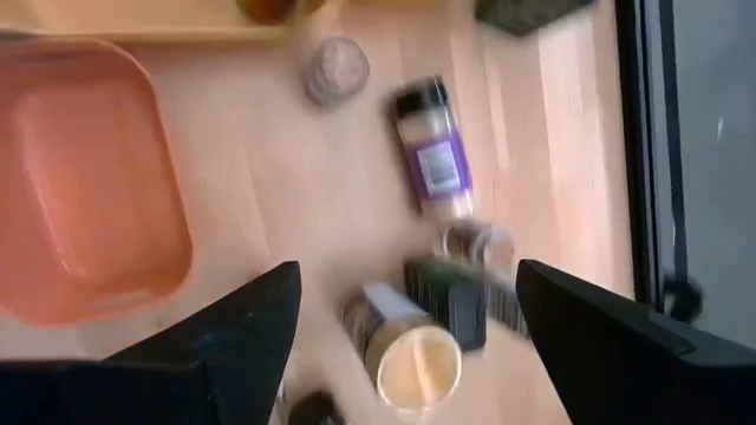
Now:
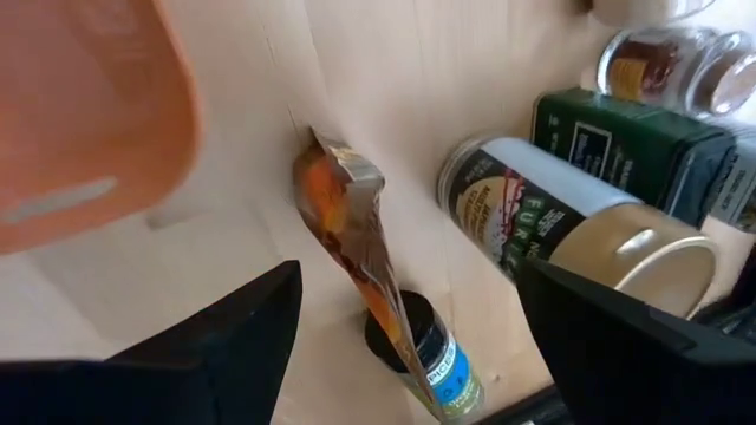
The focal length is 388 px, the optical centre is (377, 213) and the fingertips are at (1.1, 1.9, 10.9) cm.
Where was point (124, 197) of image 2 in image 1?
[150, 296]
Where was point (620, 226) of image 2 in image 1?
[399, 325]
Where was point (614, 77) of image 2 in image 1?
[450, 247]
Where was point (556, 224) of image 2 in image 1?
[374, 327]
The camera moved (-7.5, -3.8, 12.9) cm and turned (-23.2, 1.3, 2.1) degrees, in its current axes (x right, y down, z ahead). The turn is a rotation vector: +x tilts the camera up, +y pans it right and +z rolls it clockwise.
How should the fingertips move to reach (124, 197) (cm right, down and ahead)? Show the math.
Same point in image 1: (150, 296)
Lens distortion: small
With the camera's turn undone = (150, 296) rotated by (23.2, -1.3, -2.1) degrees = (140, 145)
Disparity in y = 145 - 197 = -52 px
Pixels from centre = 145 - 213 = -68 px
Depth = (focal length * move down - pixels from centre * move ahead) / disparity = (388 * (-3.8) - (-68) * 12.9) / (-52) = (-1474.4 - (-877.2)) / (-52) = -597.2 / (-52) = 11.5 cm
Right of the camera = (x - centre x) * depth / focal length = (124 - 377) * 11.5 / 388 = -7.5 cm
Down from the camera = (y - centre y) * depth / focal length = (197 - 213) * 11.5 / 388 = -0.5 cm
Offset = (right, down, depth) - fingertips = (-7.5, -0.5, 11.5) - (1.1, 1.9, 10.9) = (-8.6, -2.4, 0.6) cm
Between the fingers? no
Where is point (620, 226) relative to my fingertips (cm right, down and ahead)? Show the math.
Same point in image 1: (399, 325)
Lens distortion: small
With the camera's turn undone = (399, 325) rotated by (23.2, -1.3, -2.1) degrees = (391, 164)
Disparity in x = 391 - 620 = -229 px
Pixels from centre = 391 - 377 = 14 px
Depth = (focal length * move right - pixels from centre * move ahead) / disparity = (388 * (-7.5) - 14 * 12.9) / (-229) = (-2910 - 180.6) / (-229) = -3090.6 / (-229) = 13.5 cm
Right of the camera: about 8.6 cm
Down from the camera: about 0.5 cm
Offset = (right, down, depth) - fingertips = (8.6, 0.5, 13.5) - (1.1, 1.9, 10.9) = (7.5, -1.4, 2.6) cm
Between the fingers? no
